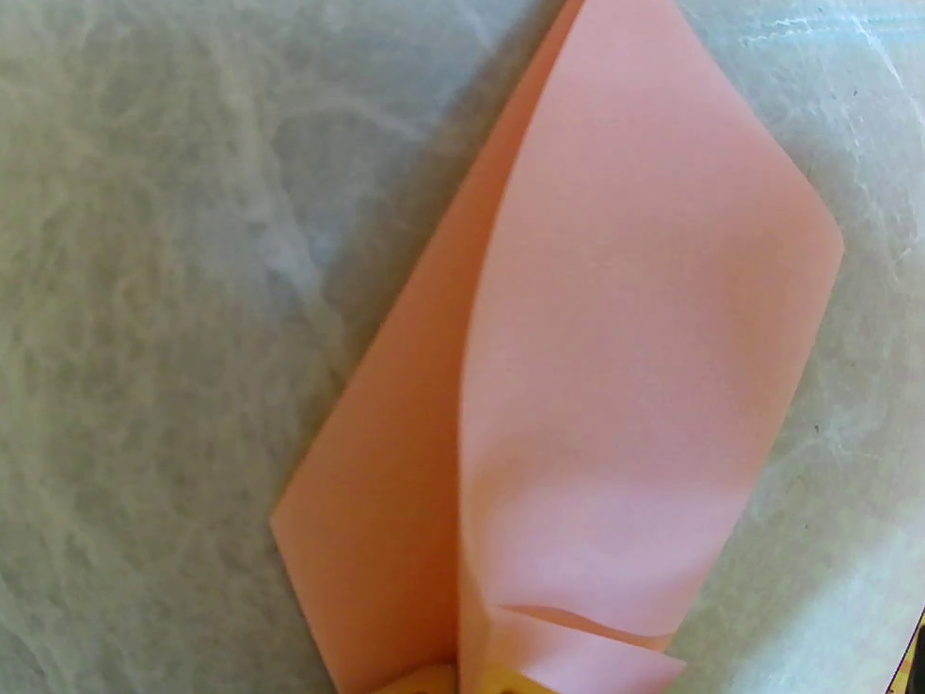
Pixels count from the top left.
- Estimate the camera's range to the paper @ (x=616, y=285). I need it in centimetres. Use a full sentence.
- In this image, the depth of the paper @ (x=616, y=285) is roughly 9.2 centimeters.
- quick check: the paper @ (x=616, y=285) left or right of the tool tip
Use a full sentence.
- Relative to the end effector, the paper @ (x=616, y=285) falls on the right.
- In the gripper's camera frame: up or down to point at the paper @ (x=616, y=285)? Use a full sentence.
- To aim directly at the paper @ (x=616, y=285), the end effector must shift, in its own camera frame, up.
